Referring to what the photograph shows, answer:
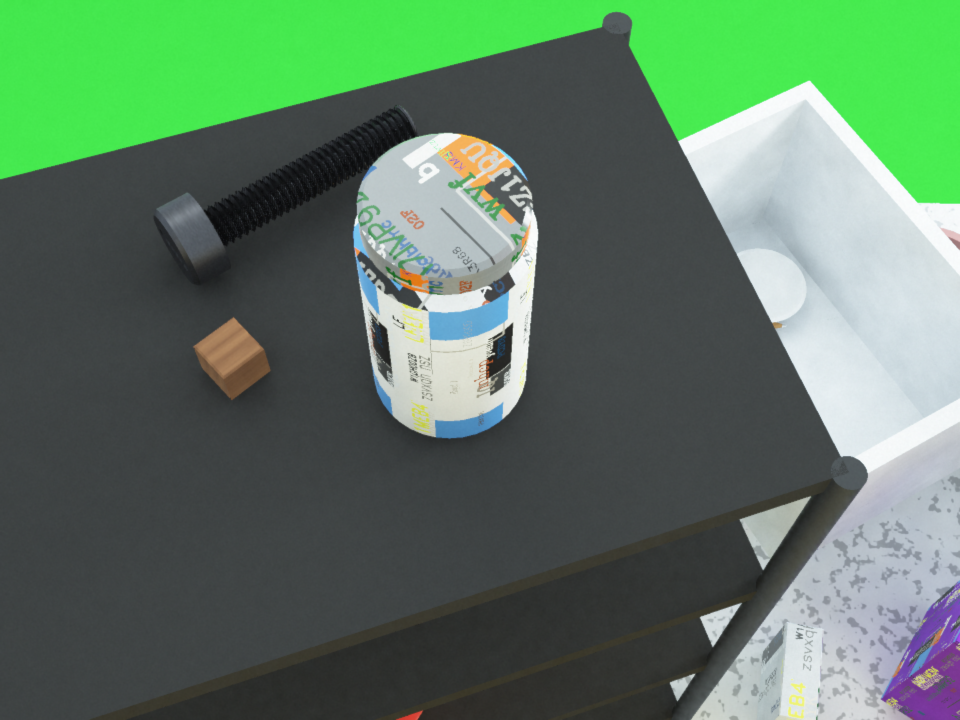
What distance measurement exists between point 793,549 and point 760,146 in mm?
524

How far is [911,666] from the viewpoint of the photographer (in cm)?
88.9

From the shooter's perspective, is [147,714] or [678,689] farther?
[678,689]

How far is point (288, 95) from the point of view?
2.261 metres

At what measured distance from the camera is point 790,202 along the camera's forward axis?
1.086 meters

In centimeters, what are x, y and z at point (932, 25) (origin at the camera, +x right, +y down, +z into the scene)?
(86.5, -64.0, 235.2)

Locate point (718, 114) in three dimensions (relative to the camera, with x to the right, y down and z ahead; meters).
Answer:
(0.436, -0.448, 2.246)

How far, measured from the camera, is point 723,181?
3.409 feet

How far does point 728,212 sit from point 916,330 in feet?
0.644

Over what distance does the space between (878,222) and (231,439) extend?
2.107ft

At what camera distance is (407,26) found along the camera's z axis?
234.2cm

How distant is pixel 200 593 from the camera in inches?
19.09

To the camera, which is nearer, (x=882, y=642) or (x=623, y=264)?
(x=623, y=264)

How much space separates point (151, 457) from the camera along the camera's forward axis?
51.2 cm

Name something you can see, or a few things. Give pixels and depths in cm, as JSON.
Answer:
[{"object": "bolt", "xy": [272, 195], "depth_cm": 54.5}, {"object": "jar", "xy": [447, 281], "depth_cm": 40.7}]

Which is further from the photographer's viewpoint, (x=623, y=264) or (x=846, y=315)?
(x=846, y=315)

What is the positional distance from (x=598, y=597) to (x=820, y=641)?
302 millimetres

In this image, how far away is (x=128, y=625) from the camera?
18.84 inches
